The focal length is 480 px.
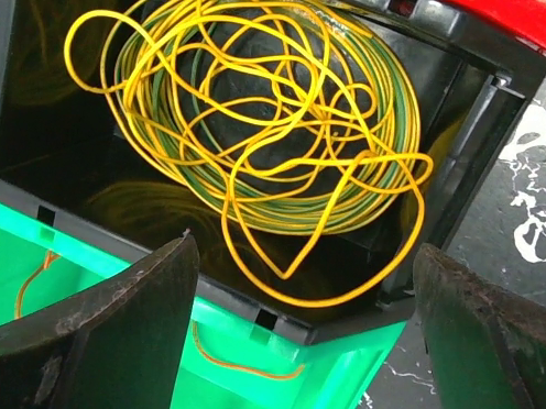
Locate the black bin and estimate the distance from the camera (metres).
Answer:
(41, 154), 0.201 metres

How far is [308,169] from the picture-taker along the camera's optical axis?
0.733 ft

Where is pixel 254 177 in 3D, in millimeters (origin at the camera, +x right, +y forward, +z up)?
(-8, 231, 13)

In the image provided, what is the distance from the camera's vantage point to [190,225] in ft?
0.642

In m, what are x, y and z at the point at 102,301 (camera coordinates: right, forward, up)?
(-0.032, 0.095, -0.019)

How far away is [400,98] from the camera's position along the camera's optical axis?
0.192m

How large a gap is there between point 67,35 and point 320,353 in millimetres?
149

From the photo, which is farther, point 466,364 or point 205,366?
point 205,366

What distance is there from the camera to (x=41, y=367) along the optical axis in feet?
0.217

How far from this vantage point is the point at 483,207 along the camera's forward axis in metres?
0.214

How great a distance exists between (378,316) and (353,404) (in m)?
0.065

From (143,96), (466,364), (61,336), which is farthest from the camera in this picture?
(143,96)

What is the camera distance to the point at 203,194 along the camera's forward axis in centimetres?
21.4

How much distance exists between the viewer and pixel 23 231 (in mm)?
186

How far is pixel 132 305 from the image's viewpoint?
9.7cm

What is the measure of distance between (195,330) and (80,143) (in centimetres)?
12.1

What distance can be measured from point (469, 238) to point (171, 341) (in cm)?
15.5

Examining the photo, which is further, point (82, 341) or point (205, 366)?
point (205, 366)
